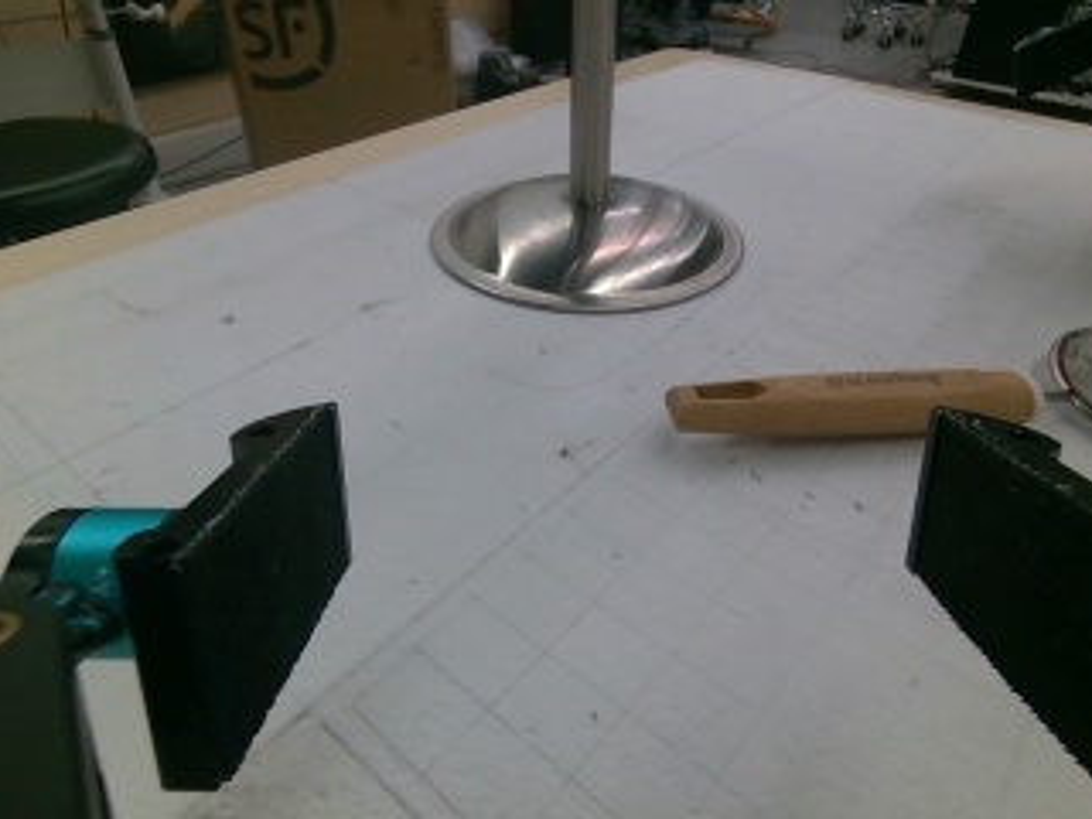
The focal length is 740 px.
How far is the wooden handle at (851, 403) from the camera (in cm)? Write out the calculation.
True size ≈ 2.0 cm
Edge pixels: (850, 372), (852, 434)
Size in pixels = sqrt((852 - 850)^2 + (434 - 372)^2) = 62 px
Depth = focal length * true size / size in pixels = 740 * 2.0 / 62 = 23.9 cm
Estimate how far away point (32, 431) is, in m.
0.24
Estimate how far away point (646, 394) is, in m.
0.26
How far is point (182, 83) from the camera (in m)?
2.35
